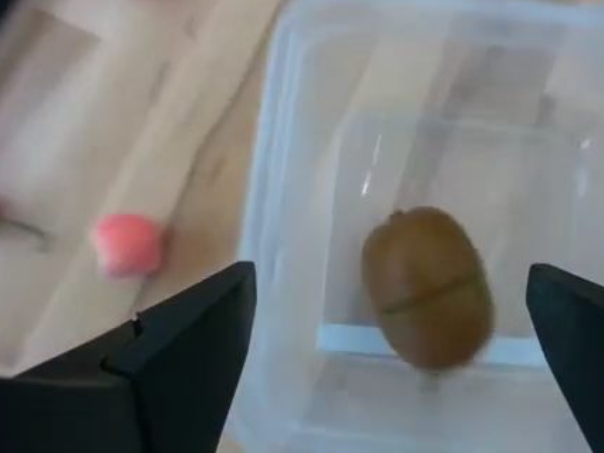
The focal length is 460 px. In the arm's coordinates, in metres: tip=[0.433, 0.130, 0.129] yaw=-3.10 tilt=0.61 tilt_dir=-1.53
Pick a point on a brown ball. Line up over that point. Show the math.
Brown ball: at (427, 287)
Where the gripper would land: (378, 298)
Error right in the picture ≈ 0.018 m
Error up in the picture ≈ 0.003 m
Picture right, in the arm's axes = (cos(yaw), sin(yaw)) = (cos(-3.10), sin(-3.10)) = (-0.999, -0.042)
Picture up, in the arm's axes = (-sin(yaw), cos(yaw)) = (0.042, -0.999)
Move = error right * picture right + error up * picture up = 0.018 * (-0.999, -0.042) + 0.003 * (0.042, -0.999) = (-0.018, -0.004) m
Goal = tip + move = (0.433, 0.130) + (-0.018, -0.004) = (0.415, 0.126) m
Distance to move = sqrt((-0.018)^2 + (-0.004)^2) = 0.018 m
Lined up before the move (within 0.02 m)? 0.018 < 0.02, so yes
